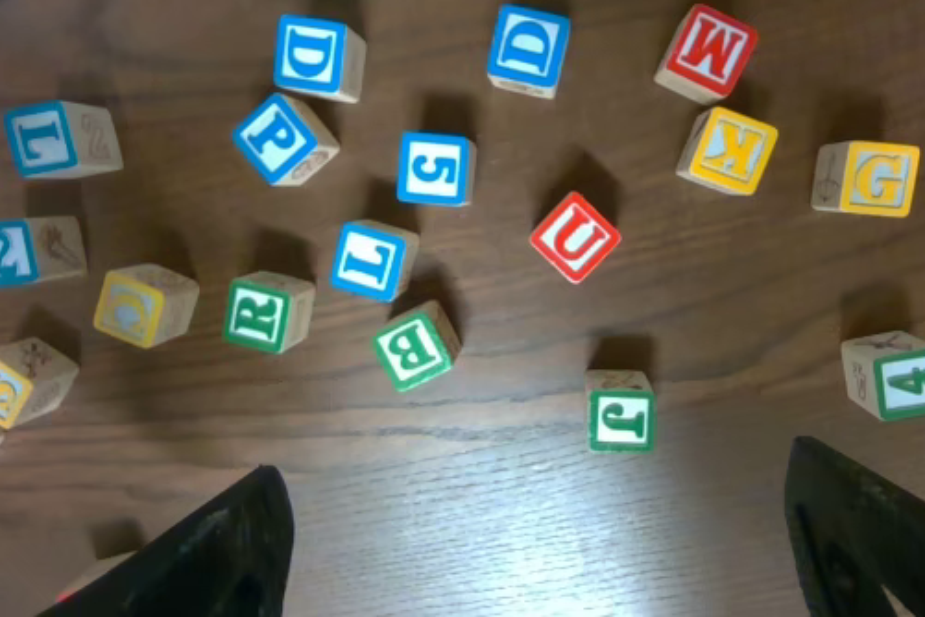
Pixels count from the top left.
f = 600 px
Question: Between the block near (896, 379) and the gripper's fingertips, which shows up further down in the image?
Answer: The gripper's fingertips are further down in the image.

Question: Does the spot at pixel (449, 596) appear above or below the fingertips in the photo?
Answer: In the photo, the spot at pixel (449, 596) is below the fingertips.

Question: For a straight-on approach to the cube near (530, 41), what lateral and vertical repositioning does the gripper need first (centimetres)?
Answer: The offset is 0.4 centimetres right and 5.8 centimetres up.

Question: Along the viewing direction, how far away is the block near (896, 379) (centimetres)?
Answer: Roughly 26.6 centimetres.

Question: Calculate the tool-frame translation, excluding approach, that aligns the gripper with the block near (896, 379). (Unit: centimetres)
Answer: To center the block near (896, 379) on the tool axis, the gripper moves 16.8 centimetres right and 7.9 centimetres down.

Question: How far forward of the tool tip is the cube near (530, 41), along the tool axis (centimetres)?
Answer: The cube near (530, 41) is 20.1 centimetres ahead.

